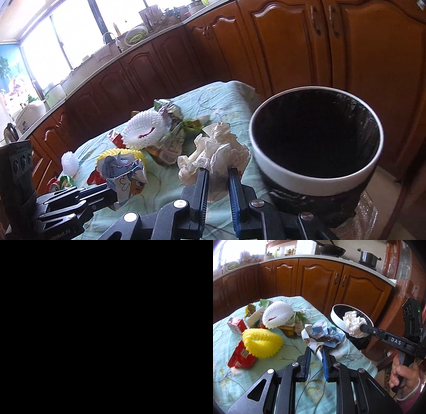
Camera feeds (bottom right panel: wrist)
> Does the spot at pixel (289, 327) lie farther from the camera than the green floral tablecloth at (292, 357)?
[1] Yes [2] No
1
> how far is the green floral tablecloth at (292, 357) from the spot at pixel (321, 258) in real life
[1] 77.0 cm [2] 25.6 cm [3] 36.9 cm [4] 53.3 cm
1
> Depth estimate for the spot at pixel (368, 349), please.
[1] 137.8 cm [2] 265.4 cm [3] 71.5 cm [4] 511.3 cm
3
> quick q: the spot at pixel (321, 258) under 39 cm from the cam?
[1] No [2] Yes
1
